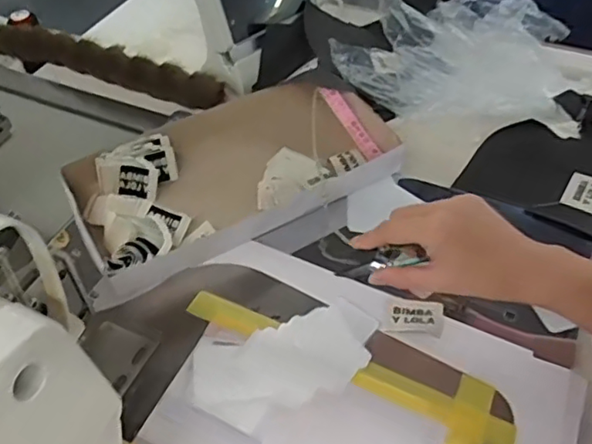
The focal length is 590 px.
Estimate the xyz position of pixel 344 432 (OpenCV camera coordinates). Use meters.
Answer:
(0.035, 0.152, 0.435)

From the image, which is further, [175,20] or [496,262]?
[175,20]

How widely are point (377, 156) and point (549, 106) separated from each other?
0.633ft

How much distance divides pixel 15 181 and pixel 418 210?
18.97 inches

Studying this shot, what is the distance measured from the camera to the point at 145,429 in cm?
43.3

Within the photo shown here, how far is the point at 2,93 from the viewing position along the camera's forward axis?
71.1 centimetres

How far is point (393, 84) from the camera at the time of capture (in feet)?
2.153

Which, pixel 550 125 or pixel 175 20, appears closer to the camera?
pixel 550 125

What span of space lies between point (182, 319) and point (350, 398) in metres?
0.149

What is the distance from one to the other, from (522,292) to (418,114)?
0.865 ft

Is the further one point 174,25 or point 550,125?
point 174,25

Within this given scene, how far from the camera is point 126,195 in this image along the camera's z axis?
0.577 m

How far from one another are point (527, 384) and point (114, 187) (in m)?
0.406

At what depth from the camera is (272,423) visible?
1.429 ft

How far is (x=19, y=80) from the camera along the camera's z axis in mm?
733

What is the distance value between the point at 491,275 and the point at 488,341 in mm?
69

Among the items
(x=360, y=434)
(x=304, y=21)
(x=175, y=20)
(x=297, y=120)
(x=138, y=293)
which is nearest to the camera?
(x=360, y=434)

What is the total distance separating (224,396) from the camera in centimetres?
44.7

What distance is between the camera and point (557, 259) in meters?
0.442

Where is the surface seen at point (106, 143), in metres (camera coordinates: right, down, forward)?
(-0.220, -0.091, 0.669)

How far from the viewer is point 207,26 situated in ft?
2.249

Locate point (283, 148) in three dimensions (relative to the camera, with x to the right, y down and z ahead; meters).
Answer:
(-0.013, -0.077, 0.617)

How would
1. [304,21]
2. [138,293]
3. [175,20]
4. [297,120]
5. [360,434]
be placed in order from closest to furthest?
1. [360,434]
2. [138,293]
3. [297,120]
4. [304,21]
5. [175,20]
